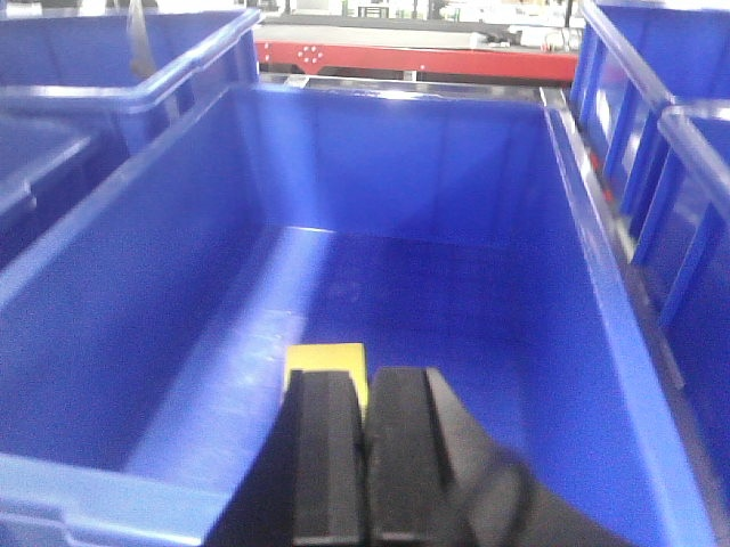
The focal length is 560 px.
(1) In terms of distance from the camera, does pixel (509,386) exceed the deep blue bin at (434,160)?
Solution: Nope.
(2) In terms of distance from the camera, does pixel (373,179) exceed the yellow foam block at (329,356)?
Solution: Yep.
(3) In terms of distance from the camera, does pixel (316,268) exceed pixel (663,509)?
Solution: Yep.
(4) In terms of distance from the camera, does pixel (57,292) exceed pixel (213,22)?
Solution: Nope.
